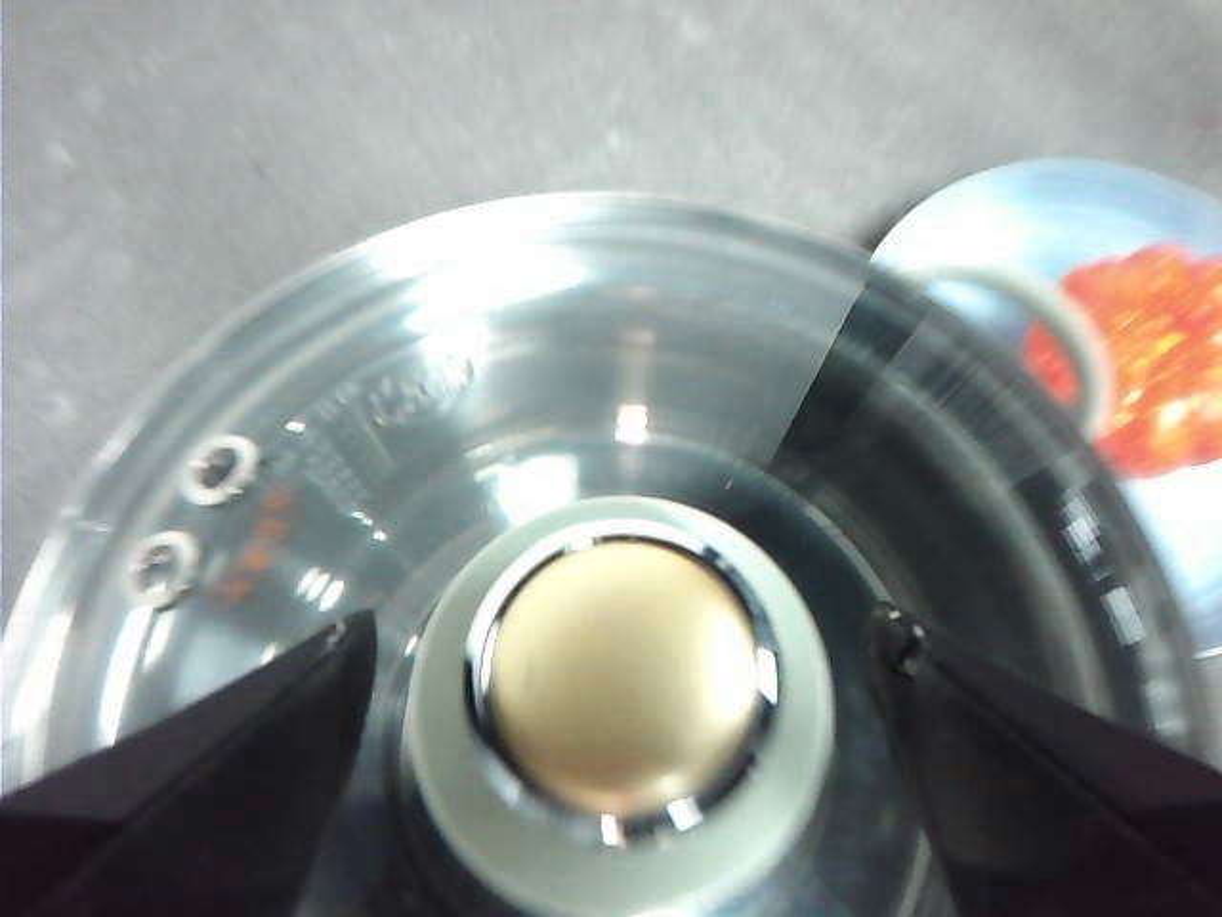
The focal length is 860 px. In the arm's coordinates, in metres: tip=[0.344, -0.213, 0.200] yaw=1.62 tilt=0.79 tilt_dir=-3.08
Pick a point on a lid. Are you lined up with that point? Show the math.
Lid: at (270, 501)
Spot straight below the gripper: (625, 634)
Gap right in the image ≈ -0.086 m
Gap up in the image ≈ 0.047 m
Image right, in the arm's axes = (cos(yaw), sin(yaw)) = (cos(1.62), sin(1.62)) = (-0.049, 0.999)
Image up, in the arm's axes = (-sin(yaw), cos(yaw)) = (-0.999, -0.049)
Move = gap right × image right + gap up × image up = -0.086 × (-0.049, 0.999) + 0.047 × (-0.999, -0.049) = (-0.043, -0.088) m
New position = tip + move = (0.344, -0.213) + (-0.043, -0.088) = (0.301, -0.301) m
Distance to move = √((-0.043)² + (-0.088)²) = 0.098 m
Lined up (within 0.02 m)? 0.098 ≥ 0.02, so no
